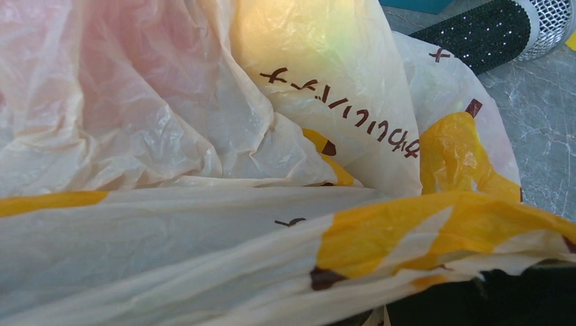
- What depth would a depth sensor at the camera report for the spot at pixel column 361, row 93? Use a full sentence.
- From the lens, the spot at pixel column 361, row 93 is about 11.7 centimetres away.
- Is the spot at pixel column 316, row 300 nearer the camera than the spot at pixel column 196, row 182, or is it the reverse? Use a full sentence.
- Of the spot at pixel column 316, row 300 and the spot at pixel column 196, row 182, the camera is closer to the spot at pixel column 316, row 300.
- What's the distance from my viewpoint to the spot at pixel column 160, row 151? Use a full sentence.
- Along the camera's viewing axis, the spot at pixel column 160, row 151 is 10.1 centimetres out.
